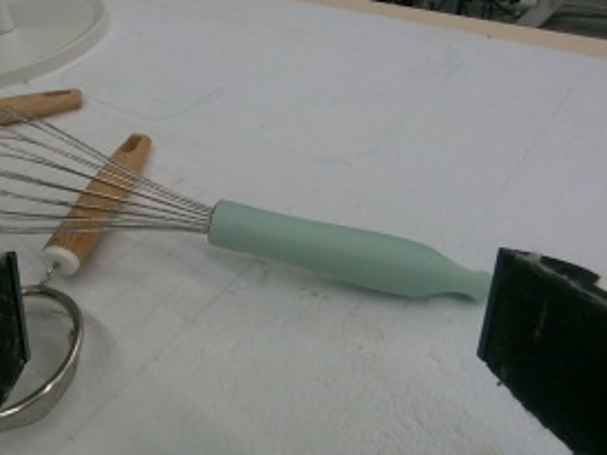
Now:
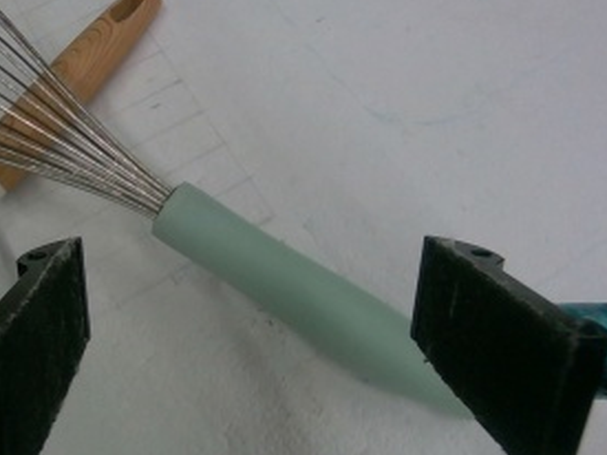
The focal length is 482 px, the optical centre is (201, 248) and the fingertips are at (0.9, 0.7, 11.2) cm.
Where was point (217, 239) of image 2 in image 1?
[259, 227]
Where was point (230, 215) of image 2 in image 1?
[263, 211]
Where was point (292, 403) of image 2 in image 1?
[359, 338]
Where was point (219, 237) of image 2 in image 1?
[260, 225]
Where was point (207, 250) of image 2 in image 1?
[256, 240]
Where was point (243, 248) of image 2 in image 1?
[280, 227]
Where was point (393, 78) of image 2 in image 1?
[325, 140]
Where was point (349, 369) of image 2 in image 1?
[391, 302]
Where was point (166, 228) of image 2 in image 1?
[219, 234]
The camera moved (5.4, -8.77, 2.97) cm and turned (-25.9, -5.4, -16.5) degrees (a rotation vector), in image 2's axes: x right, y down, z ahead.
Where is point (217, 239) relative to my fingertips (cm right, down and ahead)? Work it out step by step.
Same point in image 1: (259, 227)
Lens distortion: small
Corrected for the turn = (259, 227) rotated by (25.9, 5.4, 16.5) degrees = (355, 17)
Shift in y = 17 - 239 = -222 px
Pixels from centre = 17 - 248 = -231 px
Depth = (focal length * move down - pixels from centre * move ahead) / shift = (482 * (-8.77) - (-231) * 2.97) / (-222) = (-4227.14 - (-686.07)) / (-222) = -3541.07 / (-222) = 16.0 cm
Right of the camera = (x - centre x) * depth / focal length = (217 - 201) * 16.0 / 482 = 0.5 cm
Down from the camera = (y - centre y) * depth / focal length = (239 - 248) * 16.0 / 482 = -0.3 cm
Offset = (right, down, depth) - fingertips = (0.5, -0.3, 16.0) - (0.9, 0.7, 11.2) = (-0.4, -1.0, 4.8) cm
Between the fingers? no
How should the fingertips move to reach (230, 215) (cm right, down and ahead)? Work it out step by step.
Same point in image 1: (263, 211)
Lens distortion: small
Corrected for the turn = (263, 211) rotated by (25.9, 5.4, 16.5) degrees = (367, -2)
Shift in y = -2 - 215 = -217 px
Pixels from centre = -2 - 248 = -250 px
Depth = (focal length * move down - pixels from centre * move ahead) / shift = (482 * (-8.77) - (-250) * 2.97) / (-217) = (-4227.14 - (-742.5)) / (-217) = -3484.64 / (-217) = 16.1 cm
Right of the camera = (x - centre x) * depth / focal length = (230 - 201) * 16.1 / 482 = 1.0 cm
Down from the camera = (y - centre y) * depth / focal length = (215 - 248) * 16.1 / 482 = -1.1 cm
Offset = (right, down, depth) - fingertips = (1.0, -1.1, 16.1) - (0.9, 0.7, 11.2) = (0.1, -1.8, 4.9) cm
Between the fingers? no
